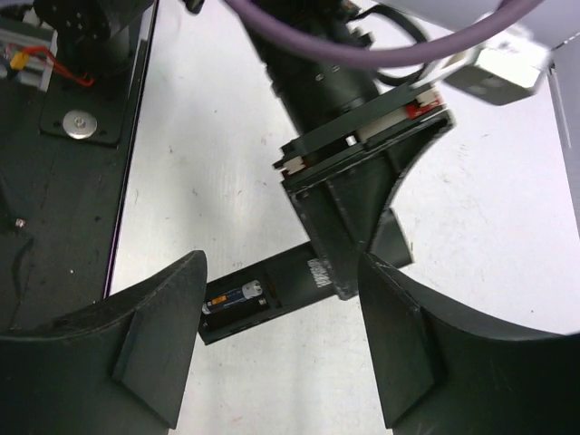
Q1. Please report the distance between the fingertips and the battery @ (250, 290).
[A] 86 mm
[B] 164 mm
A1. [A] 86 mm

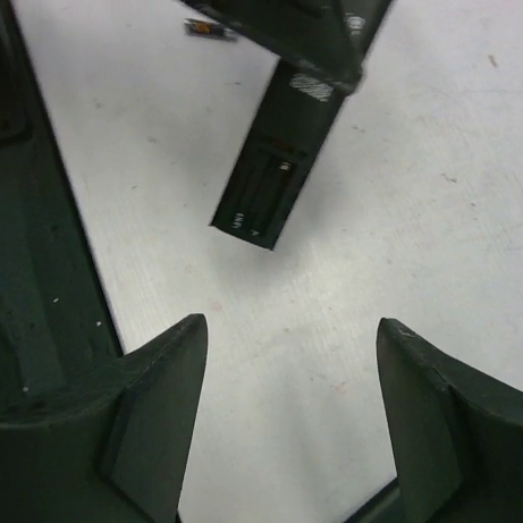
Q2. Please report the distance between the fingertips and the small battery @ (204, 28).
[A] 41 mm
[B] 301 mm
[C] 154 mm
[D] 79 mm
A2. [B] 301 mm

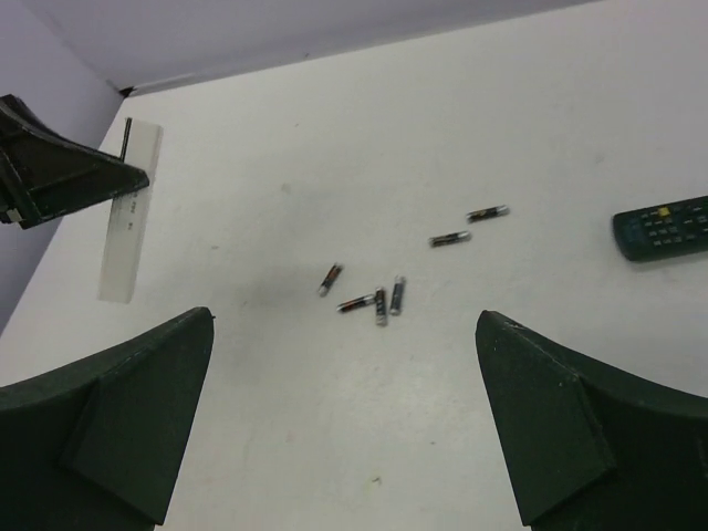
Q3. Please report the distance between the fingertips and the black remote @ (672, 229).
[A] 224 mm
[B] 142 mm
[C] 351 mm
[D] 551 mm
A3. [C] 351 mm

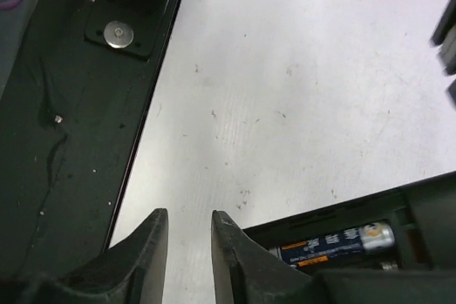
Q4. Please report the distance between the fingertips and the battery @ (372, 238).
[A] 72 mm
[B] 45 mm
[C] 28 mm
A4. [A] 72 mm

